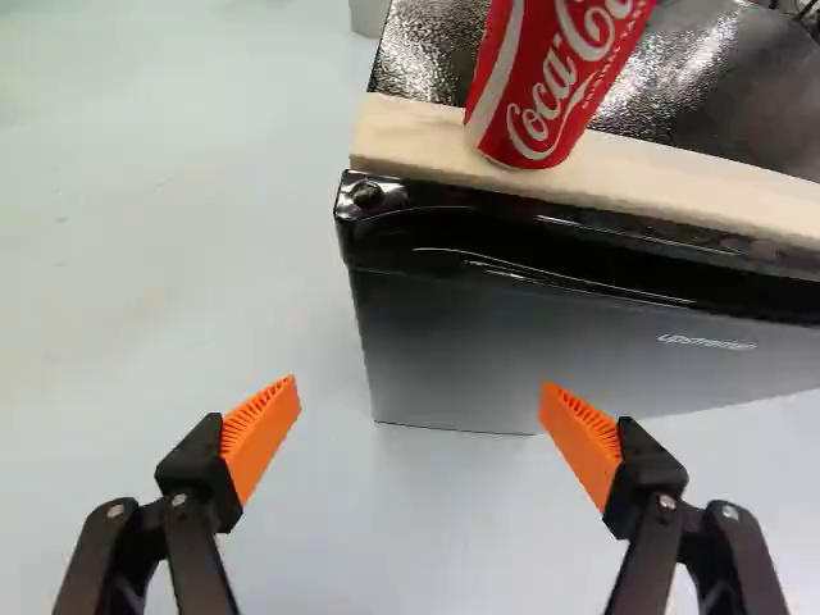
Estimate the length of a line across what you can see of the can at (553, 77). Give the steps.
True span ≈ 5.9 cm
Endpoints: (478, 59), (607, 90)
Apparent span = √((607 − 478)² + (90 − 59)²) = 133 px
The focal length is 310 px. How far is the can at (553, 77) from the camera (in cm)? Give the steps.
Distance from the camera = focal length × true span / apparent span = 310 × 5.9 / 133 = 13.8 cm
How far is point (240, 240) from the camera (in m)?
1.012
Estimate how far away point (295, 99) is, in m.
1.344
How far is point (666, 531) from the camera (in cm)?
9.5
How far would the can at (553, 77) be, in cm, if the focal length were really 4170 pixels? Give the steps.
Distance from the camera = focal length × true span / apparent span = 4170 × 5.9 / 133 = 185.0 cm
